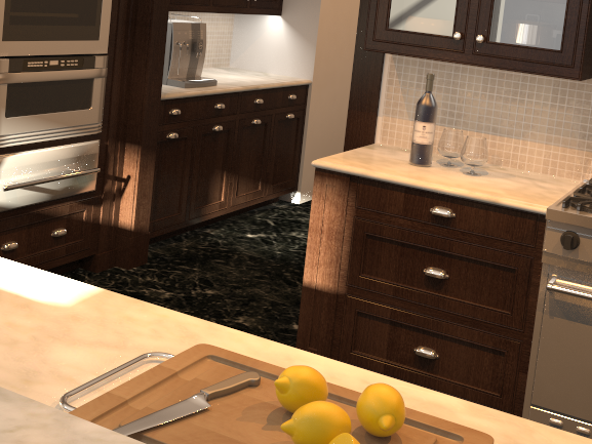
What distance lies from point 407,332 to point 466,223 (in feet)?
1.64

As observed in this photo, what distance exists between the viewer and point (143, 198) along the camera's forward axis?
486cm

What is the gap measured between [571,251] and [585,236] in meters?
0.07

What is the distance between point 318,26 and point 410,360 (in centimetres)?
336

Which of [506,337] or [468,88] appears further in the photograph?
[468,88]

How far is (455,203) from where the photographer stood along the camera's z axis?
3.34 metres

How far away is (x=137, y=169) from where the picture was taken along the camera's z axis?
4.77 metres

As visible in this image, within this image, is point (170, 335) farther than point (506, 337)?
No

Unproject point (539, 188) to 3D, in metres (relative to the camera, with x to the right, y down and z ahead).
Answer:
(0.93, -0.13, 3.47)

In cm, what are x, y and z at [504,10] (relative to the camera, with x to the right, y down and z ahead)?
(81, -81, 342)

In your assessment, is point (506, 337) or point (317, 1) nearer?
point (506, 337)

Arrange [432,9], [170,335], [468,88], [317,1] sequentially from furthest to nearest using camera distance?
1. [317,1]
2. [468,88]
3. [432,9]
4. [170,335]

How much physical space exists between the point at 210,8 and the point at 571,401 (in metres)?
3.42

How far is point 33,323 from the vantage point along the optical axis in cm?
176

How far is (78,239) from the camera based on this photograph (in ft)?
15.3

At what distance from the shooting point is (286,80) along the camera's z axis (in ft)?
20.4

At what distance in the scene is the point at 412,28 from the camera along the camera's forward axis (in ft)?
11.8

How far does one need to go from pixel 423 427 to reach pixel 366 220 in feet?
6.81

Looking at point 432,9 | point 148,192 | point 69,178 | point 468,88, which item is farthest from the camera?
point 148,192

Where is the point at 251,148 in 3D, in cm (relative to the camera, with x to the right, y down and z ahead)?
(-29, -48, 593)

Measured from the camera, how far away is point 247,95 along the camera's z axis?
5.72m

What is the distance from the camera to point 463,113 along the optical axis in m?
3.88

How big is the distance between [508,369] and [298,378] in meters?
2.09
